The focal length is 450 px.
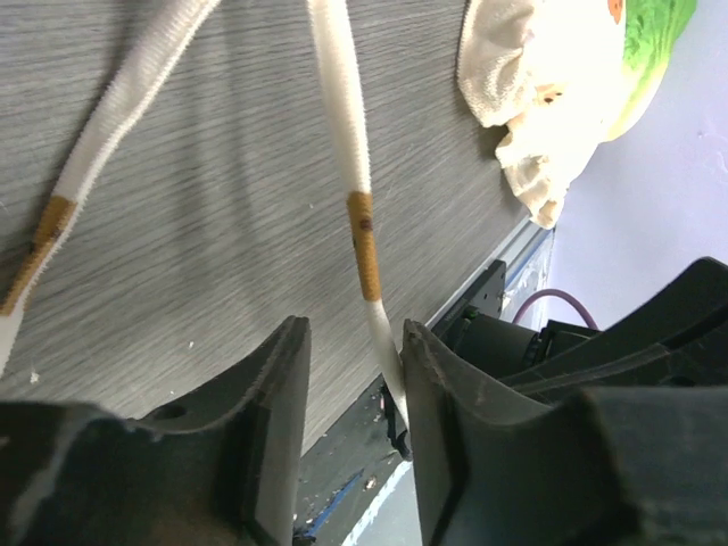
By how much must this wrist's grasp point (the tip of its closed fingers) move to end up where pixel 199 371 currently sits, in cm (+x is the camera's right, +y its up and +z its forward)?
(-6.0, -1.8, 2.0)

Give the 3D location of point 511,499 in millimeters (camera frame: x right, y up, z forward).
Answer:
(18, -28, 54)

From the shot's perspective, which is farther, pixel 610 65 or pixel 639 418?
pixel 610 65

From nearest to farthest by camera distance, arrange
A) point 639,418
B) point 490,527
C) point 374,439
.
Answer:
point 639,418 < point 490,527 < point 374,439

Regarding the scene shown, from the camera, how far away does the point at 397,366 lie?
0.139 meters

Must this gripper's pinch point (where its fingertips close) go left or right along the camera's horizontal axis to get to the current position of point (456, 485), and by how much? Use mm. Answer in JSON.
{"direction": "right", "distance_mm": 18}

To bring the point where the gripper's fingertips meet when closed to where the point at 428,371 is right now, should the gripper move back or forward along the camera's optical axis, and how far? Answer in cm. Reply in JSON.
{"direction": "back", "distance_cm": 5.1}

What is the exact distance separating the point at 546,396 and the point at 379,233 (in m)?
0.132

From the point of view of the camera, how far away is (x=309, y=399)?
0.771ft

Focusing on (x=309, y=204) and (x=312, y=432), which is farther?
(x=312, y=432)

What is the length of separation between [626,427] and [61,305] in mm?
138

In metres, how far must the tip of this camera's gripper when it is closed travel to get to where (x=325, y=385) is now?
0.105

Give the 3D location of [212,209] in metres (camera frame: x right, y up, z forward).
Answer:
(-0.053, 0.023, 0.155)

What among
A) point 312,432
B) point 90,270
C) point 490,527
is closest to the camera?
point 490,527

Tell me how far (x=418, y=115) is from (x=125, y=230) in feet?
0.566

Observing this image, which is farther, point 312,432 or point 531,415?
point 312,432

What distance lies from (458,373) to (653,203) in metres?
0.538

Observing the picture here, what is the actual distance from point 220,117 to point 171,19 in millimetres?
37

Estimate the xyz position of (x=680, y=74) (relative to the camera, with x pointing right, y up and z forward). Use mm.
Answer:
(320, 204, 448)

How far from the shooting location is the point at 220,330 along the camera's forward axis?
0.172 metres

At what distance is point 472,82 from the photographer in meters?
0.267

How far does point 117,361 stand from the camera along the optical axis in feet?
0.462

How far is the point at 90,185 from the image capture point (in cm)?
11.3

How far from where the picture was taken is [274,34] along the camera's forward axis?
157mm

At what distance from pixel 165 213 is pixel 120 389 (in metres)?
0.059

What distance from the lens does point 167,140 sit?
13.6 cm

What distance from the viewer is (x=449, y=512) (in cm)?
7.6
